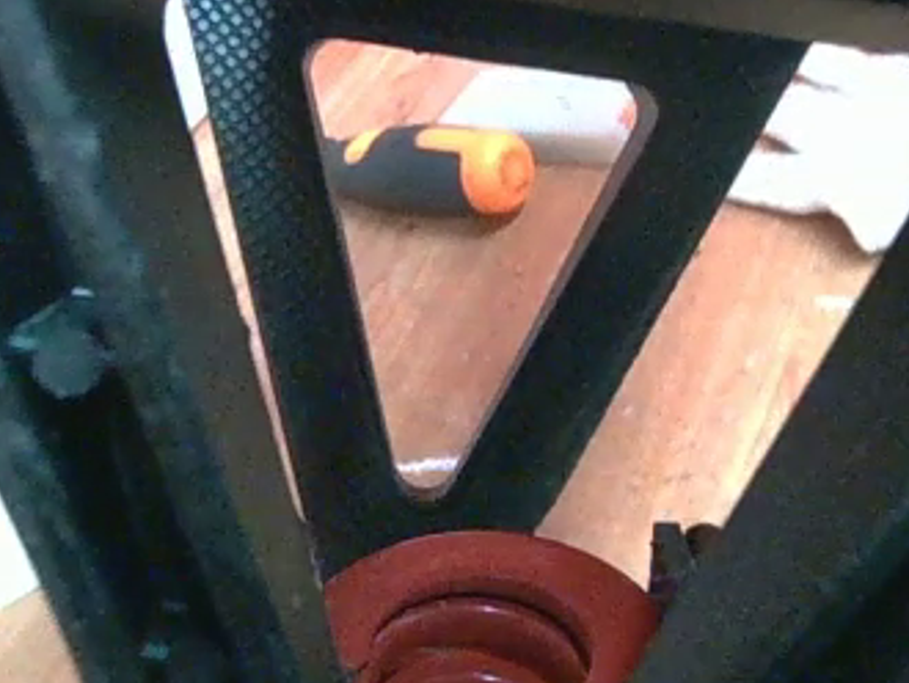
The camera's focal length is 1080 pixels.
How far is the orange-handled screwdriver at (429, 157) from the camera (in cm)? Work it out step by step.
Actual size ≈ 3.8 cm
Opposite edges: (429, 125), (429, 216)
Size in pixels = 216 - 125 = 91 px
Distance = focal length * actual size / size in pixels = 1080 * 3.8 / 91 = 45.1 cm
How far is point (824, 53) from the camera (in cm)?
43.0
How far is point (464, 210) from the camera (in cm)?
43.8
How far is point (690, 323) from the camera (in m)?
0.36
